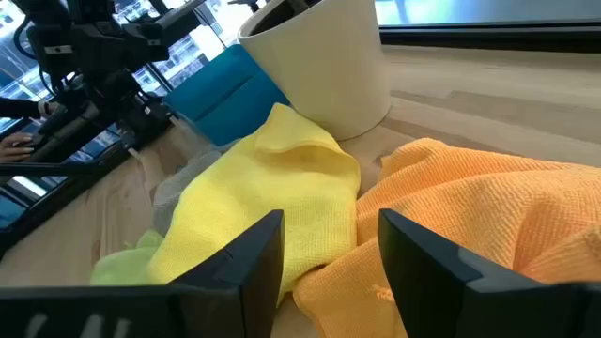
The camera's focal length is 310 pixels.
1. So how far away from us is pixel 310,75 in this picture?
about 27.3 cm
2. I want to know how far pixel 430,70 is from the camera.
about 35.1 cm
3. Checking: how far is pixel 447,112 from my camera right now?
about 29.0 cm
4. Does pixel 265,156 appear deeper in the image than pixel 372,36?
yes
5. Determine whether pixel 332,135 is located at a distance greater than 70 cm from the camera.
no
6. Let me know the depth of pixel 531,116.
about 24.1 cm
